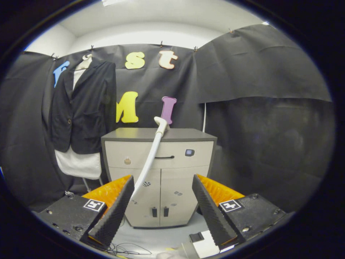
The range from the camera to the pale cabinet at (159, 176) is 52.8 cm.
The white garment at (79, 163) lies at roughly 47.7 cm from the camera.
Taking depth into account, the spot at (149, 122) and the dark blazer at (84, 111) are 64.3 cm apart.
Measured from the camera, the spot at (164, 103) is 108.0 cm away.
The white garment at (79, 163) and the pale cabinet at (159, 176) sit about 47.8 cm from each other.
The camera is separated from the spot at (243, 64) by 46.3 cm.
